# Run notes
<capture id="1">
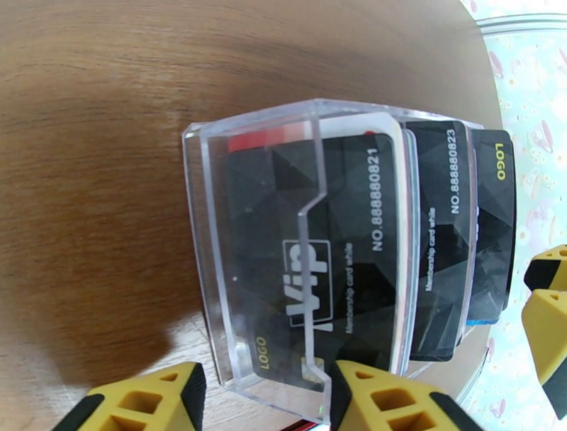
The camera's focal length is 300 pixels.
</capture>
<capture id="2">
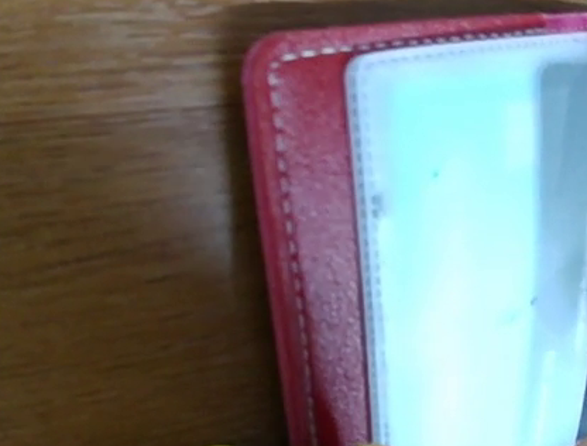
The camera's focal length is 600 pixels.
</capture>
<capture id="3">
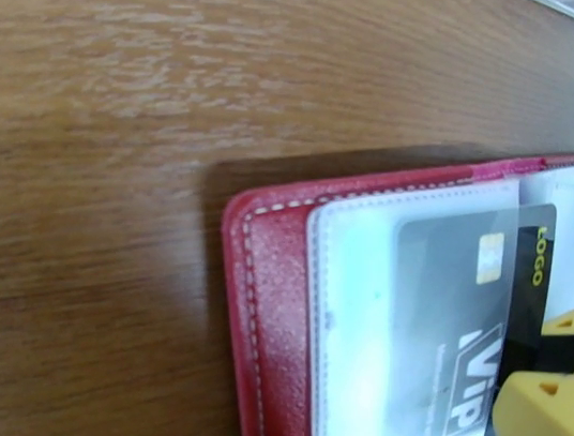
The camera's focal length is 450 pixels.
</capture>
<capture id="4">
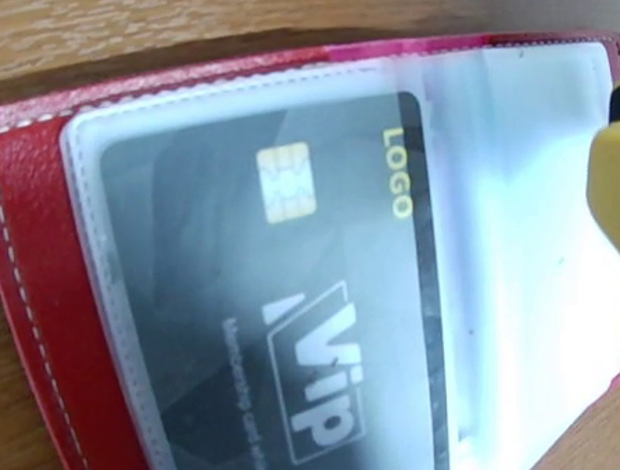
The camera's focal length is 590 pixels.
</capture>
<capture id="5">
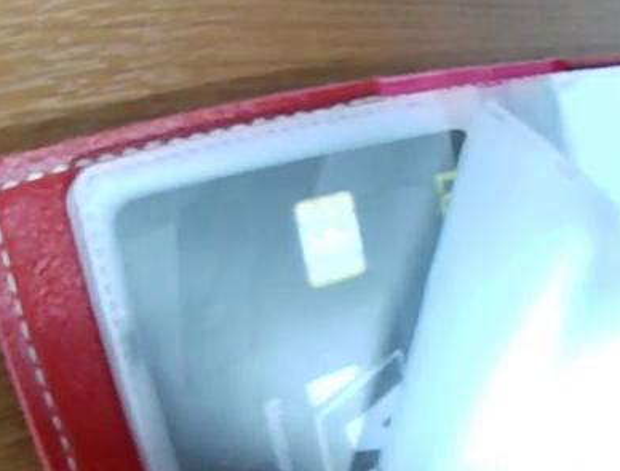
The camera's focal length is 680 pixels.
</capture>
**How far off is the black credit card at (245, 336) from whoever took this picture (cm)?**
8.4

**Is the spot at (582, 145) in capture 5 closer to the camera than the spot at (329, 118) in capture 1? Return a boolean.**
false

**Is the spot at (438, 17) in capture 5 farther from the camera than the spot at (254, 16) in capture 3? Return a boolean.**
true

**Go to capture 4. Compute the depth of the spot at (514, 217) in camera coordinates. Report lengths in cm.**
10.8

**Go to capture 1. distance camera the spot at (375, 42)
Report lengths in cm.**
14.4

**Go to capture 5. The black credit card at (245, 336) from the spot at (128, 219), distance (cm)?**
2.1

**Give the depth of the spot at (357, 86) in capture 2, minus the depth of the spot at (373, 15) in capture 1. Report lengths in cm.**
-6.3

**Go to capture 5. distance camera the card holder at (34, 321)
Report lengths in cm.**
7.5

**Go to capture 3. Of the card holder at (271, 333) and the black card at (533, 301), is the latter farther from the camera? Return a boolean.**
true

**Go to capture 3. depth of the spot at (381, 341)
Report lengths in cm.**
8.8

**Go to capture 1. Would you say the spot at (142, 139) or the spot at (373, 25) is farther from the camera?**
spot at (373, 25)

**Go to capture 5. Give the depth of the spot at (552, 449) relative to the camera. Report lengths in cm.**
10.6

